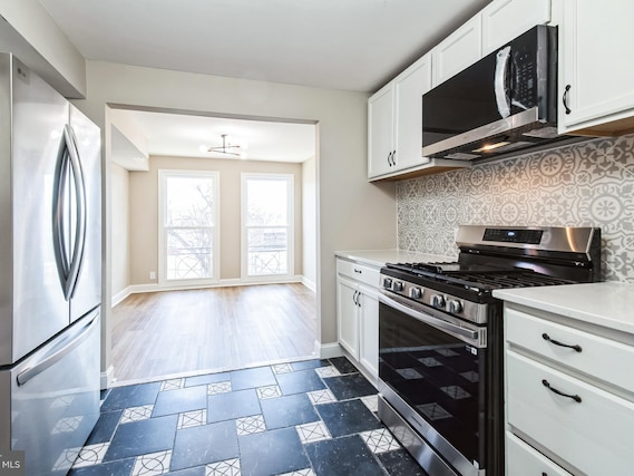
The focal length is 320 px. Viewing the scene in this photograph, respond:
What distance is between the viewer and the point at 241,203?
244 inches

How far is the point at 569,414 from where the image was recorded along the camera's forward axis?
105 cm

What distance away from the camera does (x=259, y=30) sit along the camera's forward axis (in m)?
2.02

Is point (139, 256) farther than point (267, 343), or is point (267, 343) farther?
point (139, 256)

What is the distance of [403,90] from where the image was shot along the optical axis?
7.83ft

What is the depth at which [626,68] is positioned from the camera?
3.74ft

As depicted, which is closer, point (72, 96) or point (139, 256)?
point (72, 96)

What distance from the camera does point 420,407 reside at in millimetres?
1668

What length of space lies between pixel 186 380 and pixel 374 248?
6.42 feet

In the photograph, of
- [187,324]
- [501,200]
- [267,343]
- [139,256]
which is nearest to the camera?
[501,200]

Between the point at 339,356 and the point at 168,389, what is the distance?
1439mm

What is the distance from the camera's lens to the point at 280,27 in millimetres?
1989

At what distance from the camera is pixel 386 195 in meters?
3.09

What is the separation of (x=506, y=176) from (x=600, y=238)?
0.64 metres

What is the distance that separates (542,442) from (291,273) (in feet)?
18.3

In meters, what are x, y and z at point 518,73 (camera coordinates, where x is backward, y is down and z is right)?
(-1.44, -0.72, 0.88)

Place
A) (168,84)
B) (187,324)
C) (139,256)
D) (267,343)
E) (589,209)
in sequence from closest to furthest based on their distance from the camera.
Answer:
(589,209), (168,84), (267,343), (187,324), (139,256)

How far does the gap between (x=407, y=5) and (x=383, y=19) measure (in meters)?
0.16

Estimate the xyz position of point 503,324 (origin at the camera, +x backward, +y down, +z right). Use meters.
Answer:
(-1.29, 0.34, 0.73)

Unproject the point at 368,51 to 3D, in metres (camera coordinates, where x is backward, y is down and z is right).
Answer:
(-2.31, -1.33, 0.36)

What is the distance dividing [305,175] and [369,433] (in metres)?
5.14

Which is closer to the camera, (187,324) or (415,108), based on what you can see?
(415,108)

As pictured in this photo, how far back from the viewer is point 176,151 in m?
5.38
